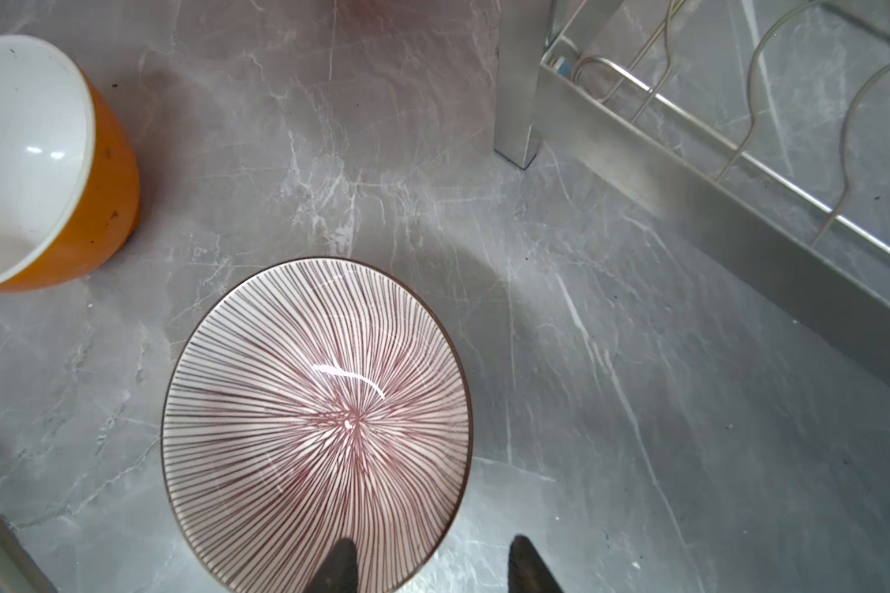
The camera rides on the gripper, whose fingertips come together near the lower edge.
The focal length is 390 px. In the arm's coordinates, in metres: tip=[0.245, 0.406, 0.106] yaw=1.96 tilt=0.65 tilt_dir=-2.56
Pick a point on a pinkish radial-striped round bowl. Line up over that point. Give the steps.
Pinkish radial-striped round bowl: pixel (315, 442)
Going straight down, the gripper lands at: (448, 524)
Error right in the picture ≈ -0.066 m
Error up in the picture ≈ 0.020 m
Picture right, in the arm's axes = (cos(yaw), sin(yaw)) = (cos(1.96), sin(1.96)) = (-0.379, 0.925)
Picture up, in the arm's axes = (-sin(yaw), cos(yaw)) = (-0.925, -0.379)
Move = error right × picture right + error up × picture up = -0.066 × (-0.379, 0.925) + 0.020 × (-0.925, -0.379) = (0.007, -0.069) m
Goal = tip + move = (0.245, 0.406) + (0.007, -0.069) = (0.252, 0.337) m
Distance to move = √(0.007² + (-0.069)²) = 0.069 m
Lined up already (within 0.02 m)? 0.069 ≥ 0.02, so no
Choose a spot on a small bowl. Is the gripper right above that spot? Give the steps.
Small bowl: pixel (15, 185)
Going straight down, the gripper lands at: (448, 524)
Error right in the picture ≈ -0.248 m
Error up in the picture ≈ 0.146 m
Picture right, in the arm's axes = (cos(yaw), sin(yaw)) = (cos(1.96), sin(1.96)) = (-0.379, 0.925)
Picture up, in the arm's axes = (-sin(yaw), cos(yaw)) = (-0.925, -0.379)
Move = error right × picture right + error up × picture up = -0.248 × (-0.379, 0.925) + 0.146 × (-0.925, -0.379) = (-0.041, -0.285) m
Goal = tip + move = (0.245, 0.406) + (-0.041, -0.285) = (0.204, 0.121) m
Distance to move = √((-0.041)² + (-0.285)²) = 0.288 m
Lined up (within 0.02 m)? 0.288 ≥ 0.02, so no
